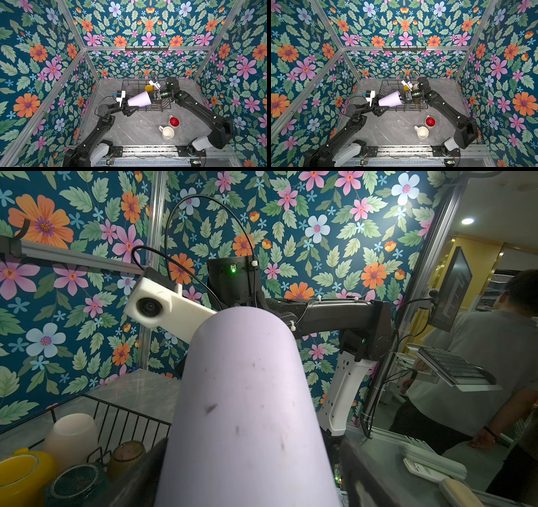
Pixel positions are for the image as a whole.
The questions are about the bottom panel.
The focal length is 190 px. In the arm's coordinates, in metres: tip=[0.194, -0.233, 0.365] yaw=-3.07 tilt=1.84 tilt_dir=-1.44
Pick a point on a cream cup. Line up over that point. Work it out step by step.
Cream cup: pixel (71, 434)
Spot straight below the gripper: (256, 449)
Offset right in the picture ≈ -0.286 m
Offset up in the picture ≈ 0.210 m
Picture right, in the arm's axes = (cos(yaw), sin(yaw)) = (cos(-3.07), sin(-3.07)) = (-0.997, -0.072)
Picture up, in the arm's axes = (-sin(yaw), cos(yaw)) = (0.072, -0.997)
Move = offset right × picture right + offset up × picture up = -0.286 × (-0.997, -0.072) + 0.210 × (0.072, -0.997) = (0.300, -0.189) m
Goal = tip + move = (0.194, -0.233) + (0.300, -0.189) = (0.494, -0.422) m
Distance to move = √(0.300² + (-0.189)²) = 0.355 m
Already lined up (within 0.02 m)? 0.355 ≥ 0.02, so no
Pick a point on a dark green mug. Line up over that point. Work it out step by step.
Dark green mug: pixel (77, 487)
Spot straight below the gripper: (256, 449)
Offset right in the picture ≈ -0.201 m
Offset up in the picture ≈ 0.128 m (measured parallel to the ground, though from here the point appears below the landing spot)
Picture right, in the arm's axes = (cos(yaw), sin(yaw)) = (cos(-3.07), sin(-3.07)) = (-0.997, -0.072)
Picture up, in the arm's axes = (-sin(yaw), cos(yaw)) = (0.072, -0.997)
Move = offset right × picture right + offset up × picture up = -0.201 × (-0.997, -0.072) + 0.128 × (0.072, -0.997) = (0.210, -0.113) m
Goal = tip + move = (0.194, -0.233) + (0.210, -0.113) = (0.404, -0.346) m
Distance to move = √(0.210² + (-0.113)²) = 0.238 m
Already lined up (within 0.02 m)? 0.238 ≥ 0.02, so no
